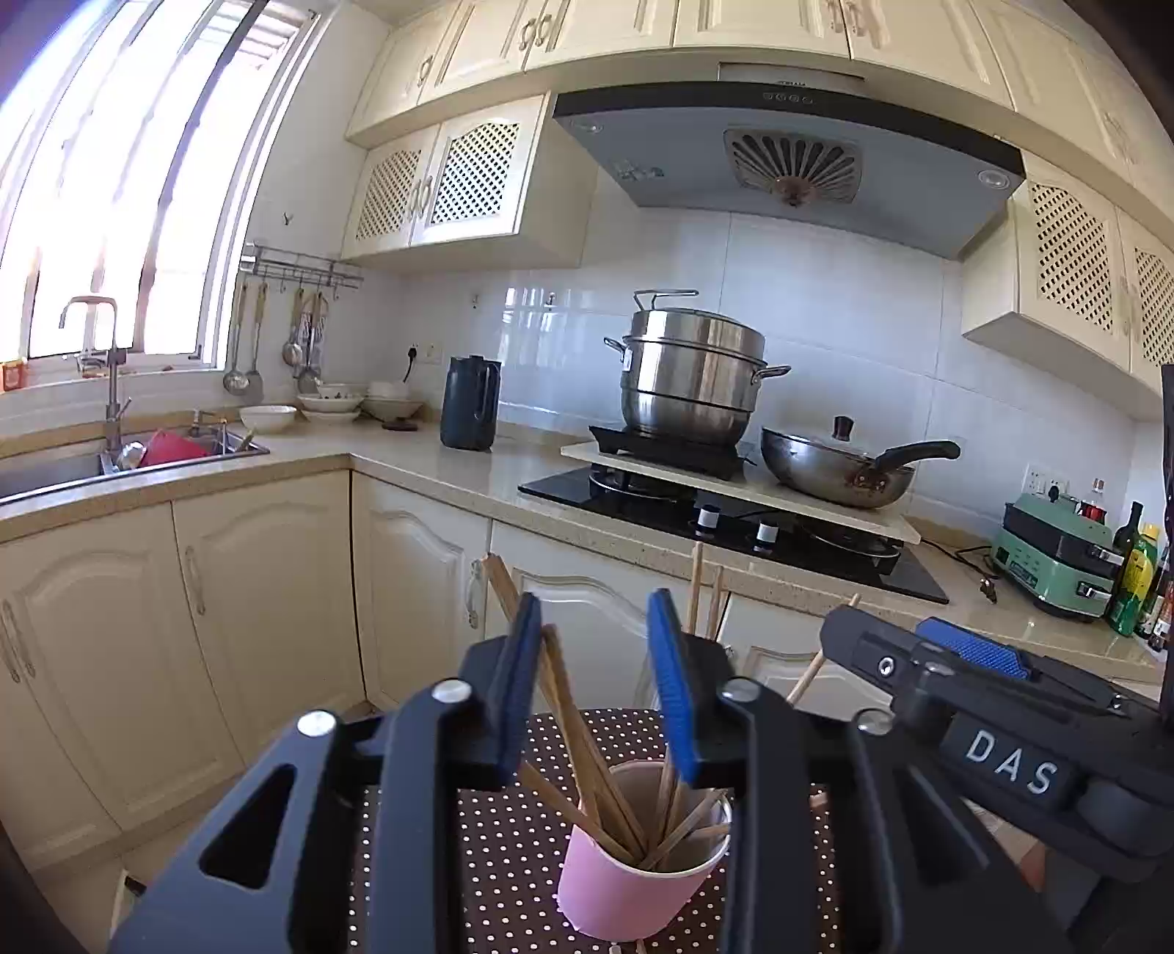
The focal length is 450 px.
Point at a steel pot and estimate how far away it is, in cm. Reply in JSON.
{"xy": [695, 369], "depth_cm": 77.5}
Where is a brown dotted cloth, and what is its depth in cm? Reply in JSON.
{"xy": [511, 839], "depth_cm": 24.8}
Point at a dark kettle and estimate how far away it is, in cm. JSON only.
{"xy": [475, 379], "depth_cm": 105.7}
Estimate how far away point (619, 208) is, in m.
1.136
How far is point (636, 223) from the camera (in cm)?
112.8
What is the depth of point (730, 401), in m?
0.797
